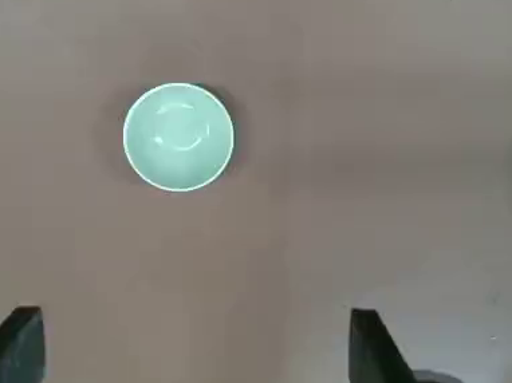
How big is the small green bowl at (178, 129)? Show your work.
Physical size ≈ 12.2 cm
Opposite edges: (123, 137), (233, 137)
Size in pixels = 233 - 123 = 110 px
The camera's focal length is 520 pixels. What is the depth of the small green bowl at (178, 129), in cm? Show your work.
Distance from the camera = focal length × physical size / size in pixels = 520 × 12.2 / 110 = 57.7 cm
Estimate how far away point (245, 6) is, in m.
0.594
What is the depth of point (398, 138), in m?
0.631
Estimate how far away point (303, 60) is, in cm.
60.9
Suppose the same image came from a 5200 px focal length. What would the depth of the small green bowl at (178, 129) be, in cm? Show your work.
Distance from the camera = focal length × physical size / size in pixels = 5200 × 12.2 / 110 = 576.7 cm
